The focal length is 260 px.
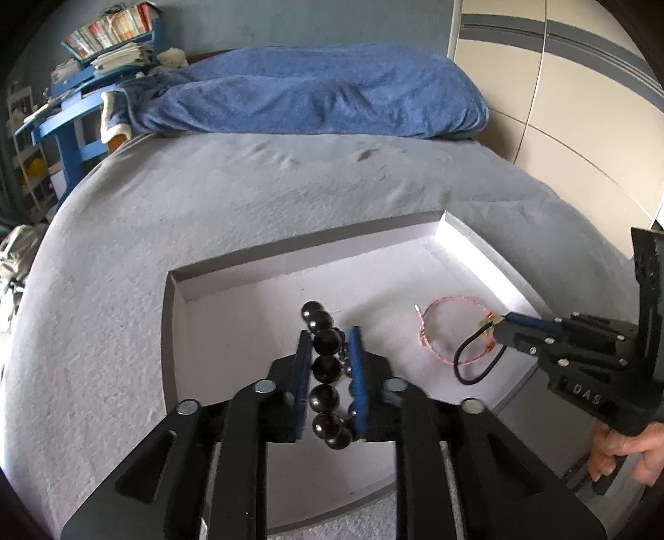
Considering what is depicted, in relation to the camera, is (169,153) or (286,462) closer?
(286,462)

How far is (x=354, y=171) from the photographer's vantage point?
42.1 cm

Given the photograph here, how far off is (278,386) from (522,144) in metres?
1.65

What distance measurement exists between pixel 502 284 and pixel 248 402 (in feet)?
0.83

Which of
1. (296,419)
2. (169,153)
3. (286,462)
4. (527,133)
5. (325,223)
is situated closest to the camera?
(296,419)

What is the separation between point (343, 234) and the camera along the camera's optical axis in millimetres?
230

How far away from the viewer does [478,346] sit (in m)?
0.18

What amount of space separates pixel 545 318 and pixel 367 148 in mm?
524

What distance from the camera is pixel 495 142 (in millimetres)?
1202

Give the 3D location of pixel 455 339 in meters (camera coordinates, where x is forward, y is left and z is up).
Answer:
(0.189, -0.102, -0.054)

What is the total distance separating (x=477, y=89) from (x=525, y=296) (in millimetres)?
998

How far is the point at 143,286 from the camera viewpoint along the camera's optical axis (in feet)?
0.66

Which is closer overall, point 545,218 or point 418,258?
point 418,258

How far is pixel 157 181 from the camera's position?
0.37 meters

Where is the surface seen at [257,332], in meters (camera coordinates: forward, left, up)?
(0.183, 0.056, -0.043)

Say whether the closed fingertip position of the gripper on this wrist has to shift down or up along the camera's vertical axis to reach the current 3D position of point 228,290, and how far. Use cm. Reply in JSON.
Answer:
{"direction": "up", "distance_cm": 2.1}

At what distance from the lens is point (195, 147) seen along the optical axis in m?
0.52

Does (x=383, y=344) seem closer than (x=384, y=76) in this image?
Yes

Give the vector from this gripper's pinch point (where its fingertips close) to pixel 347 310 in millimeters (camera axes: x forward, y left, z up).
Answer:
(74, -13, 6)

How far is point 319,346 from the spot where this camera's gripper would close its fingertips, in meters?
0.01

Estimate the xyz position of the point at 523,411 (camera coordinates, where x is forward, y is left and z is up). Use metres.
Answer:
(0.140, -0.153, -0.109)

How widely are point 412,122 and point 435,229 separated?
64.9cm

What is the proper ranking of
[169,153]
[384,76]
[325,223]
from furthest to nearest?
[384,76] > [169,153] > [325,223]

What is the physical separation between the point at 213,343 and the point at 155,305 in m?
0.08

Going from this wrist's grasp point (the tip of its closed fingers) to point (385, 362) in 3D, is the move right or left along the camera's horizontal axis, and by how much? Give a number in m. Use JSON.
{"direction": "right", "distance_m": 0.021}

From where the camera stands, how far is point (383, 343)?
185 millimetres

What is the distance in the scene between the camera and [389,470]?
118 millimetres
